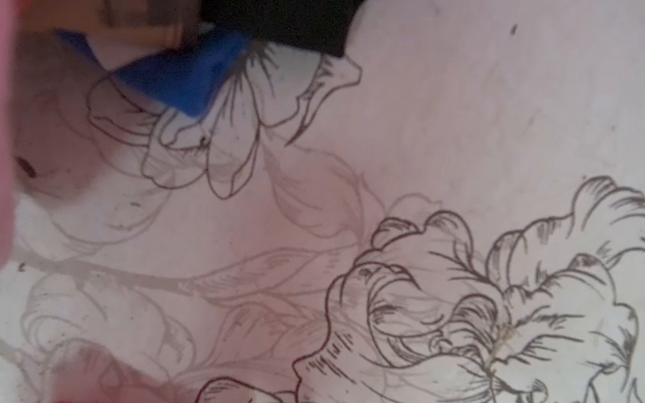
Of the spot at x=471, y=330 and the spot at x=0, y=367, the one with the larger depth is the spot at x=471, y=330.
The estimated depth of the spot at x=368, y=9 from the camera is 9.7 centimeters.
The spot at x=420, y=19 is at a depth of 10.0 centimeters.
